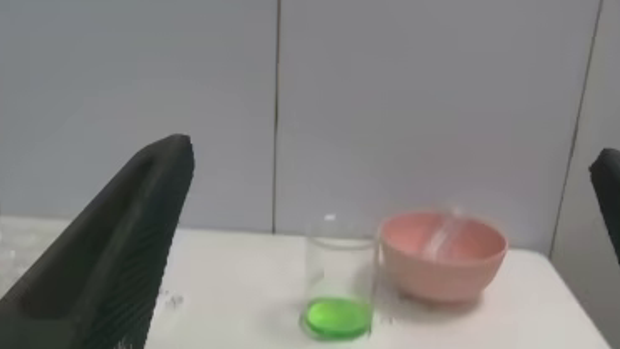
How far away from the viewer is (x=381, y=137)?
0.726 metres

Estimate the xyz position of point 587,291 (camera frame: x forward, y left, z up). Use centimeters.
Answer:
(76.4, -40.7, -17.2)

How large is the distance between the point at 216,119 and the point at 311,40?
167mm

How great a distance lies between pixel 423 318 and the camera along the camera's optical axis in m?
0.584

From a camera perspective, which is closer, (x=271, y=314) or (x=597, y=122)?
(x=271, y=314)

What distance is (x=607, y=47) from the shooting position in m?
0.656

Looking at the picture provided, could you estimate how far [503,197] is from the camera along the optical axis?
73.7cm

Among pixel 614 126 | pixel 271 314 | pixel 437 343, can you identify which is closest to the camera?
pixel 437 343

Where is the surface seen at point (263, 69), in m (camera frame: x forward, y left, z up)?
(0.713, 0.059, 0.136)

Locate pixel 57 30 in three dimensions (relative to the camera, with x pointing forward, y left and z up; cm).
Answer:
(72.3, 32.4, 18.5)

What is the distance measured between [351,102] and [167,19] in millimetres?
256

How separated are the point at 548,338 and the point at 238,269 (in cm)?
36.8

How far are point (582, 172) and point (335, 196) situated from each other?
1.109ft

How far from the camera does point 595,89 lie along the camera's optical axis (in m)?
0.674

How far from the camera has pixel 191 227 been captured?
79.4 centimetres

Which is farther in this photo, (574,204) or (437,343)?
(574,204)

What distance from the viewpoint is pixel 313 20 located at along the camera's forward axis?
2.246ft

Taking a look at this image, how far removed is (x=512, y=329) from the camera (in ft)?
1.856

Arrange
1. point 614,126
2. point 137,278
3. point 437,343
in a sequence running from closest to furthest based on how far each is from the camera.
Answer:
point 137,278 → point 437,343 → point 614,126

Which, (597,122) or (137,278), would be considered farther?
(597,122)

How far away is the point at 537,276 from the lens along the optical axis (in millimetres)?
676

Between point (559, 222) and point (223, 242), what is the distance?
468mm

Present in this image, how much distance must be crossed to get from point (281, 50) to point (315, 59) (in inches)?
1.73
